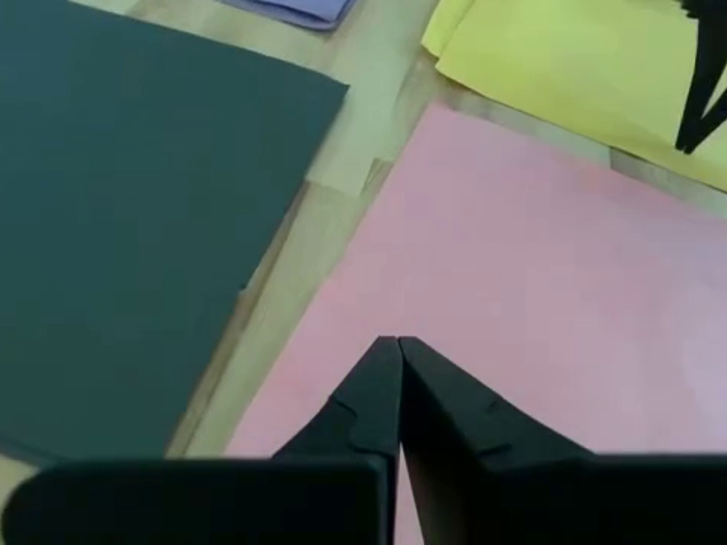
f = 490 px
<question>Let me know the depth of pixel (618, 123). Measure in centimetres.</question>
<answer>31.9</answer>
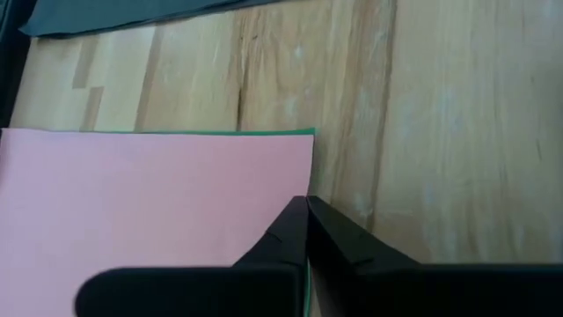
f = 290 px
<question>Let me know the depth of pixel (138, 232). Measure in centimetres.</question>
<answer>15.8</answer>
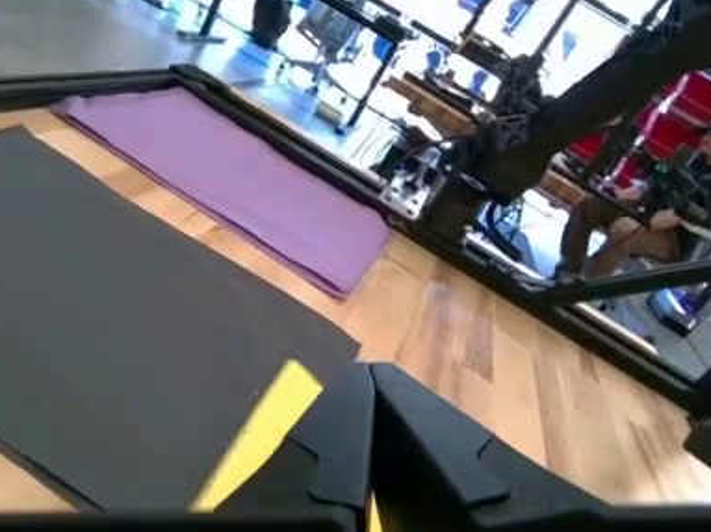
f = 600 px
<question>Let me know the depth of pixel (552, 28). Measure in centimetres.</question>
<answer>356.3</answer>
